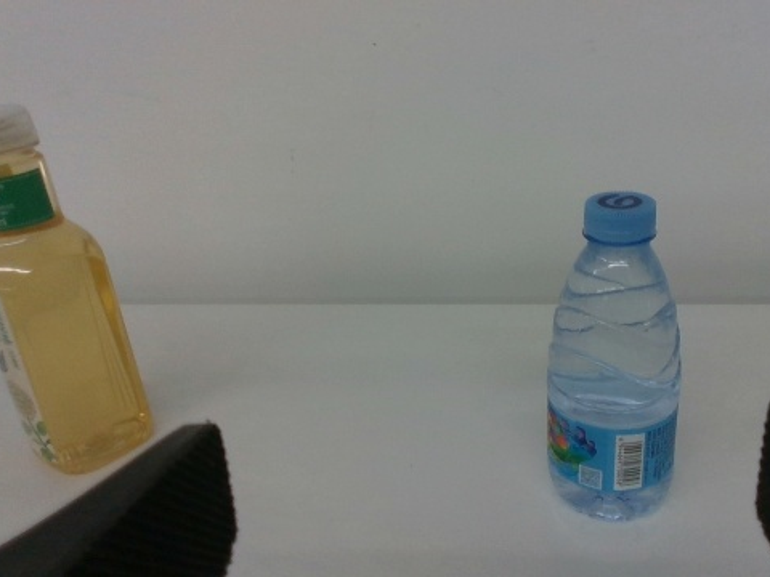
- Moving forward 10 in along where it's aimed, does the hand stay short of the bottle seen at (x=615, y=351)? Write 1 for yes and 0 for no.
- 0
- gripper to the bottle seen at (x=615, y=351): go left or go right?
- To grasp the bottle seen at (x=615, y=351), the jaws have to slide right.
